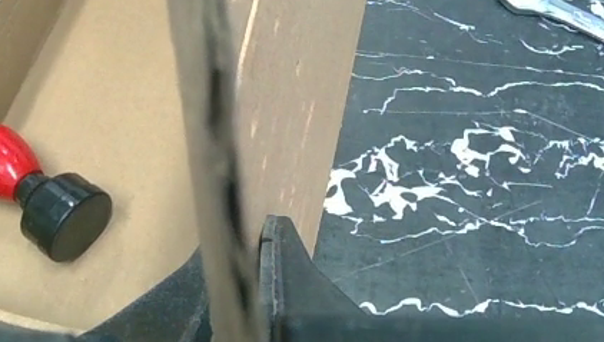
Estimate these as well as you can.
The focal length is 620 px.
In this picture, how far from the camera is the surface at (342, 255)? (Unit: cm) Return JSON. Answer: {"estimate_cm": 32.9}
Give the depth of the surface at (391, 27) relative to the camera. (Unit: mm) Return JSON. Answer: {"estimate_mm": 396}
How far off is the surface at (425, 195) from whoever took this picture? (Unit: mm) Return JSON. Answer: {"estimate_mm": 348}
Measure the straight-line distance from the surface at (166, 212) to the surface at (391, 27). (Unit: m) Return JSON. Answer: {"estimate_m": 0.185}
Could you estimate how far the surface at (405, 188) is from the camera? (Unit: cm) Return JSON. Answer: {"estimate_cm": 34.9}
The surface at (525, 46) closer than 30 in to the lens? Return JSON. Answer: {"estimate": true}
